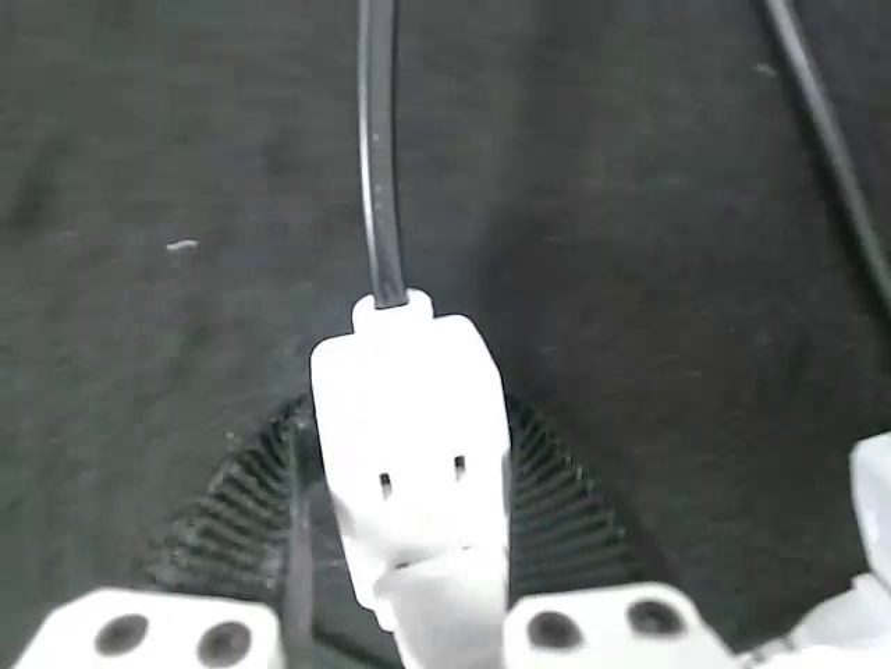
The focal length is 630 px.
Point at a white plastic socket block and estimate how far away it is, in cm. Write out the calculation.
Position in the image: (428, 452)
Endpoints: (324, 460), (507, 431)
Size in pixels = √((507 − 324)² + (460 − 431)²) = 185 px
Physical size ≈ 3.2 cm
Depth = focal length × physical size ÷ size in pixels = 630 × 3.2 ÷ 185 = 10.9 cm
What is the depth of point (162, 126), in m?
0.13
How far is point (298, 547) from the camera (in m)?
0.09
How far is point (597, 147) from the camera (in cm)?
12.8
